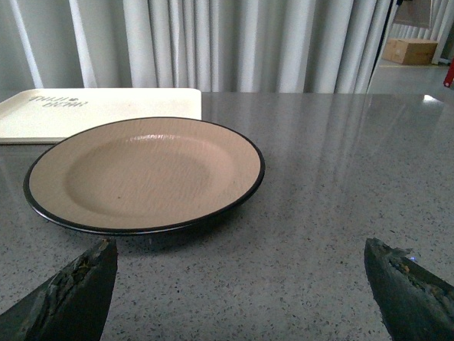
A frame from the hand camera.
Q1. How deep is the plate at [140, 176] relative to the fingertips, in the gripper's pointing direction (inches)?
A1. about 8.4 inches

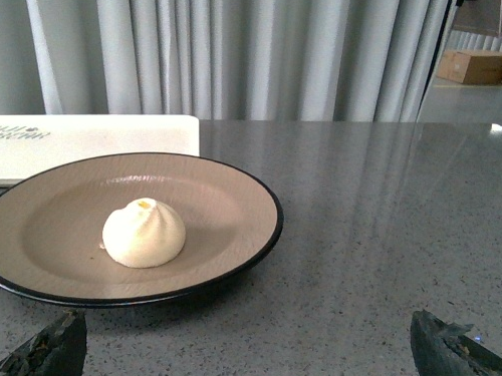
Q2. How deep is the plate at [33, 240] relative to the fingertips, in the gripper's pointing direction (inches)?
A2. about 7.1 inches

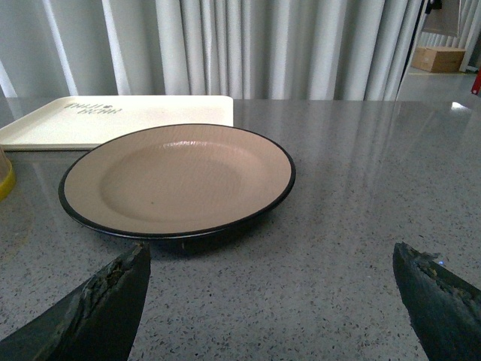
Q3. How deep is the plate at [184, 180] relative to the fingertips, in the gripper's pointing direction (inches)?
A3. about 8.5 inches

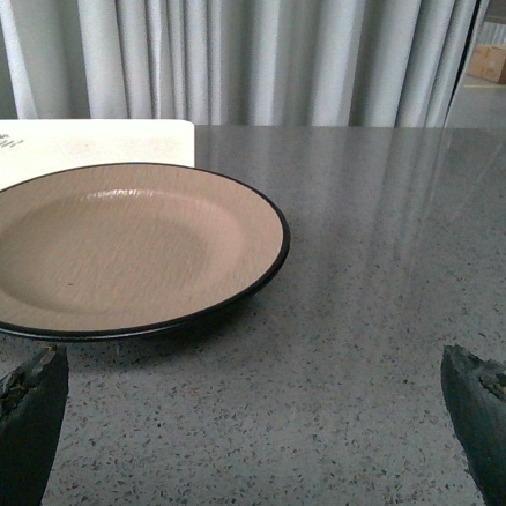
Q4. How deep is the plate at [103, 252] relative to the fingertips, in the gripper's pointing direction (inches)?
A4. about 8.4 inches

